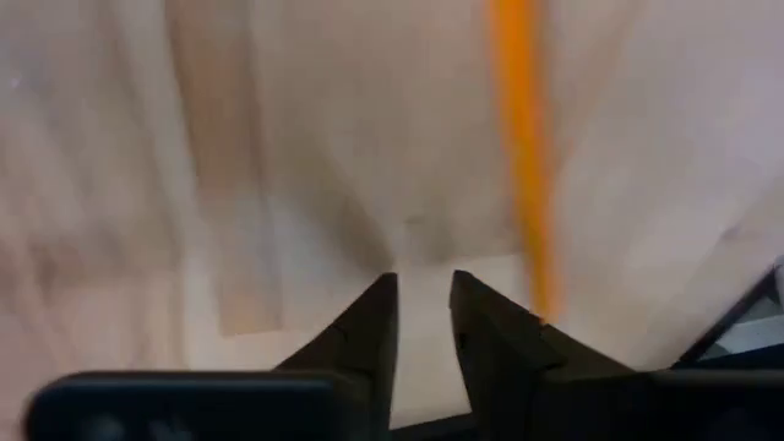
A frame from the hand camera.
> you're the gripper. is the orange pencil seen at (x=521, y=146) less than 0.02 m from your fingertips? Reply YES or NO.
NO
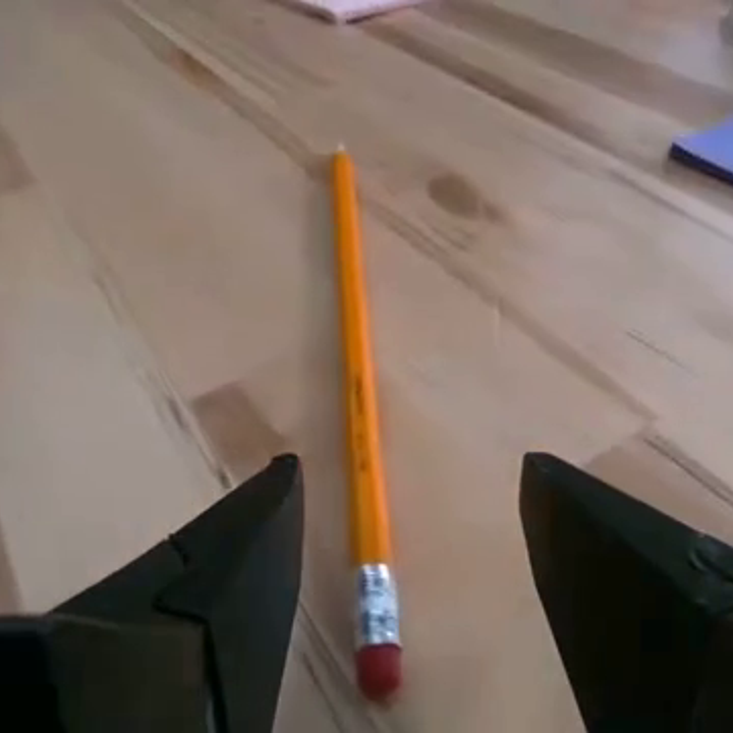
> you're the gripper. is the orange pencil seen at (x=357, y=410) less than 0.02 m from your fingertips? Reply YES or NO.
NO
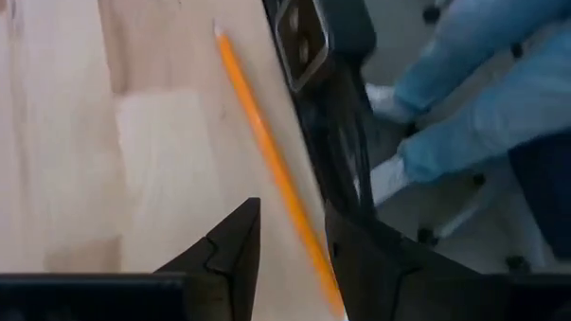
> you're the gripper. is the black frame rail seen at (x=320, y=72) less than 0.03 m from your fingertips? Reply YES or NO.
NO
